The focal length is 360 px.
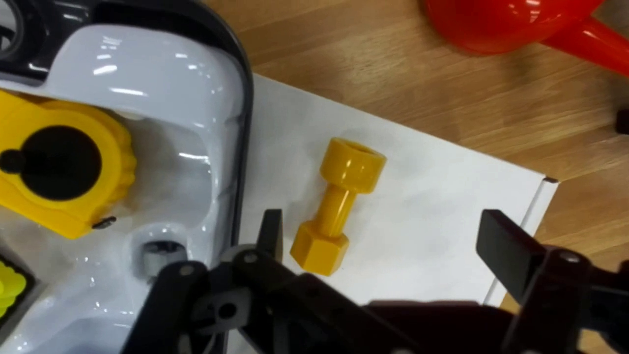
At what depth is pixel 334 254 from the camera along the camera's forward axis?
0.598ft

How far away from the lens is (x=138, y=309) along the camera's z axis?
15.3 cm

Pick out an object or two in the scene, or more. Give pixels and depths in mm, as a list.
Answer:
- case (142,69): 131 mm
- box (427,201): 206 mm

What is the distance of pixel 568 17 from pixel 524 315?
0.21 meters

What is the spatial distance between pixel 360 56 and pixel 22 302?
0.26 meters

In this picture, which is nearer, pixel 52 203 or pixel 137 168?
pixel 52 203

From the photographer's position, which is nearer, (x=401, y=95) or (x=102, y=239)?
(x=102, y=239)

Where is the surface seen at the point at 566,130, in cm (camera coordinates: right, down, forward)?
(22.1, -4.3, 31.7)

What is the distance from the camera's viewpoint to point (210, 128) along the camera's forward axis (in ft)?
0.45

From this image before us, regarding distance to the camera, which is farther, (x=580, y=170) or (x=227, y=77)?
(x=580, y=170)

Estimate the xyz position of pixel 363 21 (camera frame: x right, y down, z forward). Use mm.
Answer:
(38, -122, 281)

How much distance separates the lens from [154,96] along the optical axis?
13.2 centimetres

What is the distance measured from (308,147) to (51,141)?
112 mm

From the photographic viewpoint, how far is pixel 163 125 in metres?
0.17

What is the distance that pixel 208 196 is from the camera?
6.23 inches

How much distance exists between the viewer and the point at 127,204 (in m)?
0.17

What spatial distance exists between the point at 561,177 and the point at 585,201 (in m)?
0.04

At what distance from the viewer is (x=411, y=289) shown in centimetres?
21.9
